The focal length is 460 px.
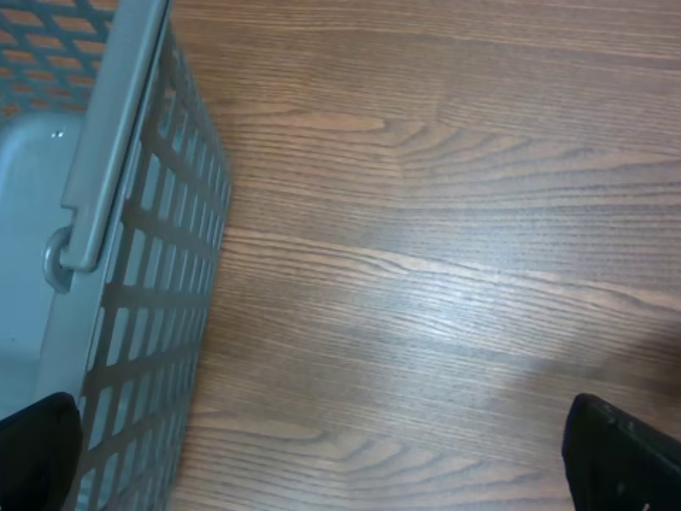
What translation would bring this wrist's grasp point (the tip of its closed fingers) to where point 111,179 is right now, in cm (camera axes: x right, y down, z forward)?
(-6.8, -5.9, 5.1)

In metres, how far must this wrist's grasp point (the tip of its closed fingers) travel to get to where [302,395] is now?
0.318

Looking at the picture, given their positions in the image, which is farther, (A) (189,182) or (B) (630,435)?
(A) (189,182)

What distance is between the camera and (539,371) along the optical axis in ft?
1.304

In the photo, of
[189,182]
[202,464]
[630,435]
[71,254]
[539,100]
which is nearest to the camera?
[630,435]

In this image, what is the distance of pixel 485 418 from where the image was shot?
0.393 meters

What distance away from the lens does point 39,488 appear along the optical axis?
8.0 centimetres

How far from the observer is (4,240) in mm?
420

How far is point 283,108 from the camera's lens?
43.5 centimetres

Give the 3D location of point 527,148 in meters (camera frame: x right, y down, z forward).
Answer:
(0.167, -0.096, 0.423)

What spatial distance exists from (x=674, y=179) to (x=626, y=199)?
0.045m

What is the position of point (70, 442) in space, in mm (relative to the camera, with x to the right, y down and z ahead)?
(-52, 36, 85)

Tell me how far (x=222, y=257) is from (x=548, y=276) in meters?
0.288

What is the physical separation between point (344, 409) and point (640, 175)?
0.331 metres

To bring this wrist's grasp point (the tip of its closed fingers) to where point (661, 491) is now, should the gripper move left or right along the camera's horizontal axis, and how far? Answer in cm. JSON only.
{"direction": "right", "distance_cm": 5.4}

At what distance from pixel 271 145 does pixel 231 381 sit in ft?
0.716

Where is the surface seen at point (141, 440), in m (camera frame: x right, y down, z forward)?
(-0.114, 0.106, 0.257)

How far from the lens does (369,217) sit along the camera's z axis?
418 millimetres

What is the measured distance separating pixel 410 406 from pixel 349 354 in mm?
68

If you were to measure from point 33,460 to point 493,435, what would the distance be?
382mm

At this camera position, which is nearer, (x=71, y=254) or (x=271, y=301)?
(x=71, y=254)

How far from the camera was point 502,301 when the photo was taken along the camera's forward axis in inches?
15.97

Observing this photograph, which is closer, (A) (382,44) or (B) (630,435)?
(B) (630,435)

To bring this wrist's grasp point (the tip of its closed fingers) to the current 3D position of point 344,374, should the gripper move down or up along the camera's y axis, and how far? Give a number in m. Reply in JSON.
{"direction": "down", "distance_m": 0.069}

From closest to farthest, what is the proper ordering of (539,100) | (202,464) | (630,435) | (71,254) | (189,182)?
(630,435)
(71,254)
(189,182)
(202,464)
(539,100)

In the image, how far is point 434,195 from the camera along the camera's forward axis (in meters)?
0.420

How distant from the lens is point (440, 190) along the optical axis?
42.0 centimetres
